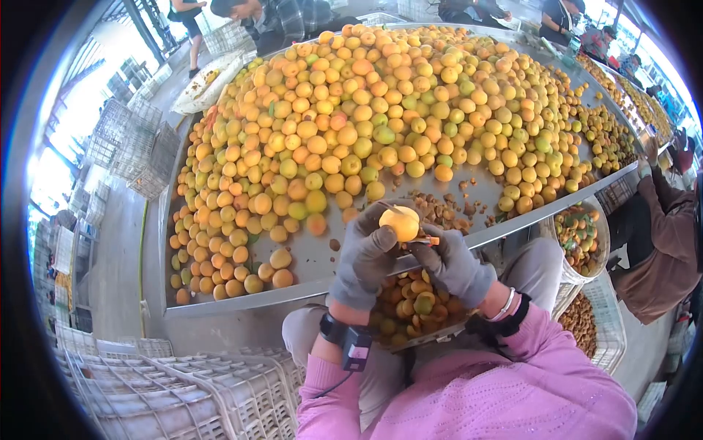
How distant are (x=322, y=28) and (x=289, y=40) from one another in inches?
8.26

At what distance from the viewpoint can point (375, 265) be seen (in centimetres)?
28.1

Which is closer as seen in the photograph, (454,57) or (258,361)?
(454,57)

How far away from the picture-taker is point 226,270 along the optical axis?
426mm

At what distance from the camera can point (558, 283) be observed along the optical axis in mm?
342

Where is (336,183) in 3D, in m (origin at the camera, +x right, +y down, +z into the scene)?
(-0.072, -0.082, 0.477)

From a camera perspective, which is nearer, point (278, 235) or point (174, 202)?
point (278, 235)

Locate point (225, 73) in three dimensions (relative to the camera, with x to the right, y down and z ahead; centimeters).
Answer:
(-58.0, -59.5, 61.6)

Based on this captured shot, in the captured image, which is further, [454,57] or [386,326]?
[386,326]

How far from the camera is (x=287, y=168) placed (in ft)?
1.546

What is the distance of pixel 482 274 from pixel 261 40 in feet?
4.437

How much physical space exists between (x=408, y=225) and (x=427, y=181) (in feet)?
0.957

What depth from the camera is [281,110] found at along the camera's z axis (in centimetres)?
45.9

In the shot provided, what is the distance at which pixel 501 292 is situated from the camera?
0.274 m

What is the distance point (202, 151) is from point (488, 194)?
82.2 centimetres

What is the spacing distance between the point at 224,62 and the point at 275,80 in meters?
0.702

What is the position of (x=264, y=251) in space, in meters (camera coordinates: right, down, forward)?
(-0.242, 0.068, 0.473)

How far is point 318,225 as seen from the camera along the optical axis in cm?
44.6

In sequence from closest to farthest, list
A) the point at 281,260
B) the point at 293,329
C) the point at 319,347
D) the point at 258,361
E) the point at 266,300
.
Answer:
the point at 319,347 → the point at 293,329 → the point at 266,300 → the point at 281,260 → the point at 258,361

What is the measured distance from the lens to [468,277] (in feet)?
0.896

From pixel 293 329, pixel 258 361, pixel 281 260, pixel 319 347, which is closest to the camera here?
pixel 319 347

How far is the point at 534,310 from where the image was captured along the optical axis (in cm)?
26.4

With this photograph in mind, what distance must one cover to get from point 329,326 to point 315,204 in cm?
25.5
